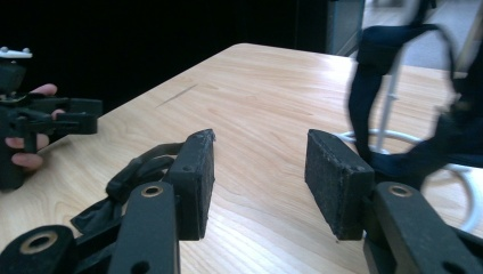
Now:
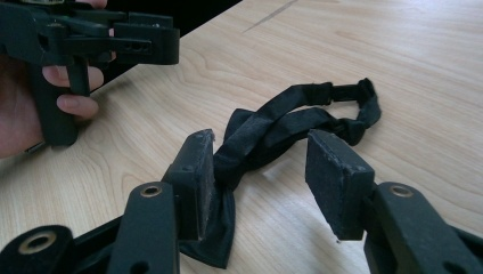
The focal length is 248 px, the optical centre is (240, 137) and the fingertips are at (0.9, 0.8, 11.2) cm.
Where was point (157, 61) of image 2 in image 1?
[82, 132]
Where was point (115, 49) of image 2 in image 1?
[56, 127]
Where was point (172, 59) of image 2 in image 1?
[92, 131]
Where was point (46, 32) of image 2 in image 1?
[15, 121]
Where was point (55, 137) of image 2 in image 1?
[7, 182]
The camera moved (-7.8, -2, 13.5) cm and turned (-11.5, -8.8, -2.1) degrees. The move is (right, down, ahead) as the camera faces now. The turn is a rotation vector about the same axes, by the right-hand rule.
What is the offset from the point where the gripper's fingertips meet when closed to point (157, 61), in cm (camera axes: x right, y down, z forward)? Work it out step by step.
In image 1: (82, 132)
Lens distortion: small, but the parallax is too slight for a reliable depth
Depth by eye ≈ 15.9 cm
Right of the camera = (x − centre x) × depth ÷ focal length = (157 − 240) × 15.9 ÷ 248 = -5.3 cm
Down from the camera = (y − centre y) × depth ÷ focal length = (61 − 137) × 15.9 ÷ 248 = -4.9 cm
Offset = (right, down, depth) − fingertips = (-5.3, -4.9, 15.9) − (0.9, 0.8, 11.2) = (-6.2, -5.7, 4.7) cm
If I closed now, would that point be between the fingertips? no
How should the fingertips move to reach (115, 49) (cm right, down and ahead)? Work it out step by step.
In image 1: (56, 127)
Lens distortion: small
With the camera's turn undone = (56, 127) rotated by (11.5, 8.8, 2.1) degrees = (106, 74)
Shift in y = 74 − 49 = 25 px
Pixels from centre = 74 − 137 = -63 px
Depth = (focal length × move down − pixels from centre × move ahead) ÷ shift = (248 × (-2) − (-63) × 13.5) ÷ 25 = (-496 − (-850.5)) ÷ 25 = 354.5 ÷ 25 = 14.2 cm
Right of the camera = (x − centre x) × depth ÷ focal length = (115 − 240) × 14.2 ÷ 248 = -7.2 cm
Down from the camera = (y − centre y) × depth ÷ focal length = (49 − 137) × 14.2 ÷ 248 = -5.0 cm
Offset = (right, down, depth) − fingertips = (-7.2, -5.0, 14.2) − (0.9, 0.8, 11.2) = (-8.1, -5.8, 3.0) cm
If I closed now, would that point be between the fingertips? no
